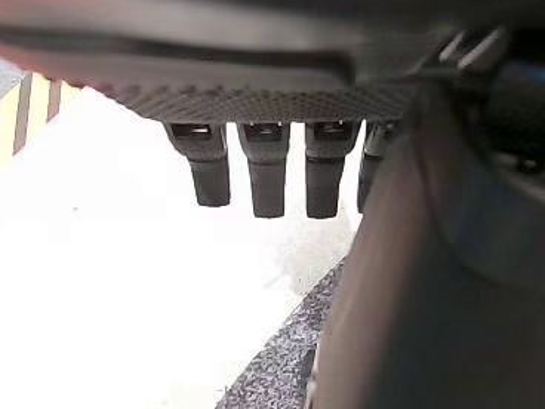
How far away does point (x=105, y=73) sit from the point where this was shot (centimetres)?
6.8 cm

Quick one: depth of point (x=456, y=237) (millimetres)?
60 mm

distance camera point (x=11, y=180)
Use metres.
0.637 m

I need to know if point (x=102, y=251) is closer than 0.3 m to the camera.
no

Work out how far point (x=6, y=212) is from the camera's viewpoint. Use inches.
24.5 in

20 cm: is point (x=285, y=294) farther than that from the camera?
yes

